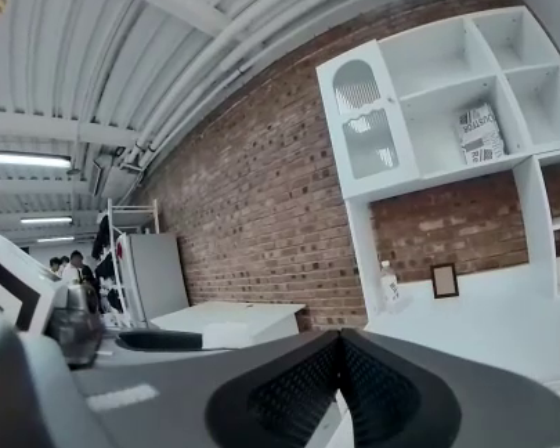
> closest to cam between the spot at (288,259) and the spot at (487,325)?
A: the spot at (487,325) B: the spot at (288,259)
A
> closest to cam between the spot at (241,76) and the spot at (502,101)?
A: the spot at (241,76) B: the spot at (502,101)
B
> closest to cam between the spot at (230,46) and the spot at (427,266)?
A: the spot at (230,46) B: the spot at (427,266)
B
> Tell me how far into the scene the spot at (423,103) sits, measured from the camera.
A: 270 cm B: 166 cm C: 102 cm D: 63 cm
D
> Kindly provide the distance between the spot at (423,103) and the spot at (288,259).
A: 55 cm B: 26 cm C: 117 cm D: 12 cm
C
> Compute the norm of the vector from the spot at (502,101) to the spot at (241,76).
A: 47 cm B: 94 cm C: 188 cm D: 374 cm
C
